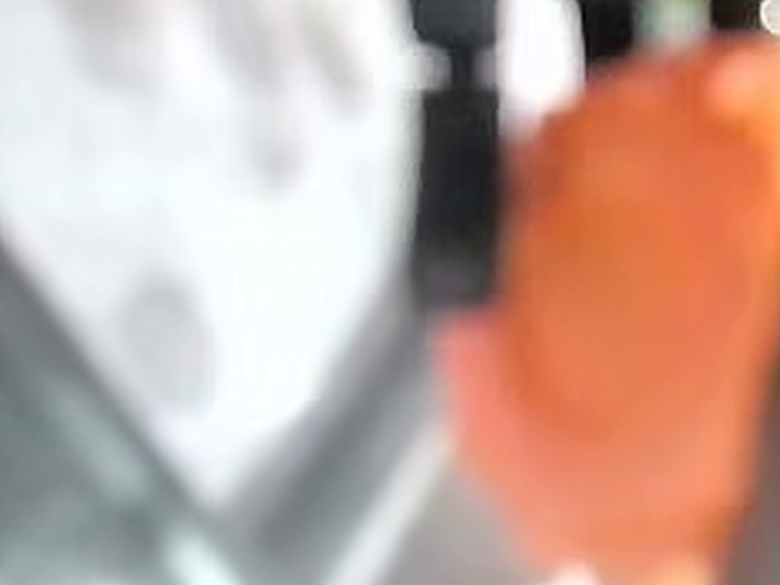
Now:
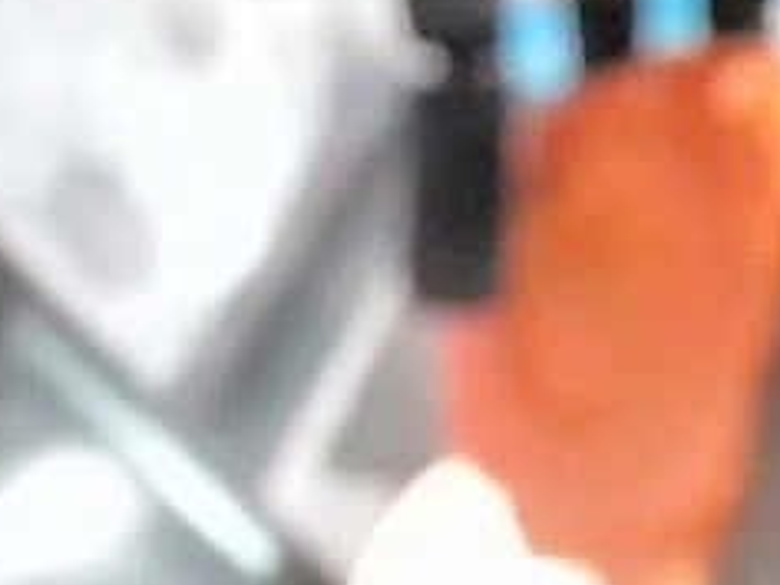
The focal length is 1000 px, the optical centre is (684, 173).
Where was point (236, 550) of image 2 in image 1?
out of view
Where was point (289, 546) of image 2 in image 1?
out of view
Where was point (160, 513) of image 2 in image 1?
out of view
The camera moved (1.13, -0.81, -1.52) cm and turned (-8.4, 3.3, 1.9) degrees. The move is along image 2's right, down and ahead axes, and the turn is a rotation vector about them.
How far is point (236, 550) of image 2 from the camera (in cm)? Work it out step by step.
Same point in image 1: out of view, so can't triangulate
Depth by eye ≈ 37.0 cm
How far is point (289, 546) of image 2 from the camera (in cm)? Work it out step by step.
Same point in image 1: out of view, so can't triangulate
Depth by eye ≈ 38.9 cm
